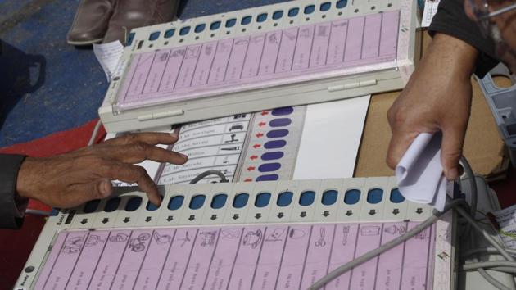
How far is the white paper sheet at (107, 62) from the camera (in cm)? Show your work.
Endpoints: (109, 42), (109, 81)
Actual size ≈ 6.0 cm
Size in pixels = 81 − 42 = 39 px
Focal length ≈ 1420 px
Distance from the camera = focal length × actual size ÷ size in pixels = 1420 × 6.0 ÷ 39 = 218.5 cm
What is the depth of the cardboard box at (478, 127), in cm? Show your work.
Endpoints: (362, 140), (503, 141)
Actual size ≈ 18.0 cm
Size in pixels = √((503 − 362)² + (141 − 140)²) = 141 px
Distance from the camera = focal length × actual size ÷ size in pixels = 1420 × 18.0 ÷ 141 = 181.3 cm
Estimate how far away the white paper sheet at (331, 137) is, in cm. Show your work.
Endpoints: (369, 96), (293, 178)
Actual size ≈ 14.7 cm
Size in pixels = √((369 − 293)² + (178 − 96)²) = 112 px
Distance from the camera = focal length × actual size ÷ size in pixels = 1420 × 14.7 ÷ 112 = 186.4 cm
